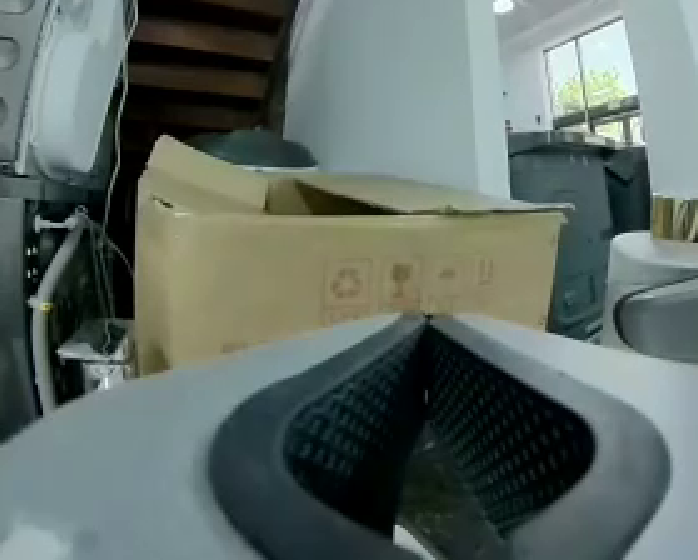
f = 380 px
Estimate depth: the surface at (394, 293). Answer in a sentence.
The surface at (394, 293) sits 16.2 inches from the camera.
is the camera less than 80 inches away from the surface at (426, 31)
yes
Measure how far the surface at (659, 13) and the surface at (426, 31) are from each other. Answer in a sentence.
The surface at (659, 13) and the surface at (426, 31) sit about 36.0 inches from each other.
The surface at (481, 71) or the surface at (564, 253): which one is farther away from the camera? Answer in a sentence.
Comparing the surface at (481, 71) with the surface at (564, 253), the object at greater depth is the surface at (564, 253).
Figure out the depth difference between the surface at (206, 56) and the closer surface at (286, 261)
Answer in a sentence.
The depth offset of the surface at (206, 56) relative to the surface at (286, 261) is 51.9 inches.
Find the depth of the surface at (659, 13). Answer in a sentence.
In camera coordinates, the surface at (659, 13) has a depth of 31.3 inches.
